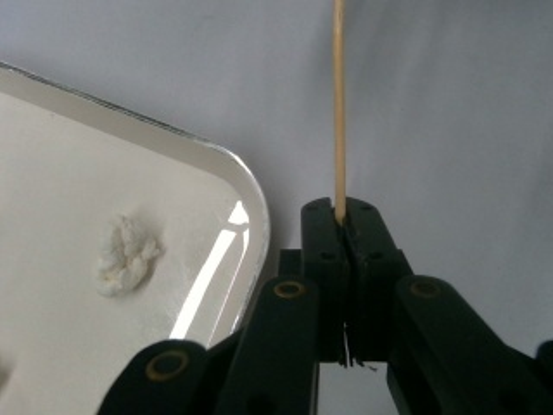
Q1. Could you tell me how far apart the spot at x=18, y=191 and the spot at x=287, y=300 really are, in centimeters?
A1. 13 cm.

Q2. Looking at this photo, what's the depth of the spot at x=287, y=300, in centimeters?
A2. 7 cm.

Q3. Which lies at the greater depth: the spot at x=18, y=191 or the spot at x=348, y=315?
A3. The spot at x=18, y=191.

Q4. Which object, the spot at x=216, y=362 or the spot at x=552, y=139, has more distance to the camera?
A4. The spot at x=552, y=139.

Q5. Not the pixel distance, the real one: how far is the spot at x=118, y=184 from the spot at x=348, y=315, in centimeters?
A5. 10 cm.

Q6. Along the viewing direction, how far away is the spot at x=177, y=49, in centimeters?
A6. 15 cm.

Q7. What's the depth to the spot at x=118, y=184, in centimeters?
A7. 14 cm.

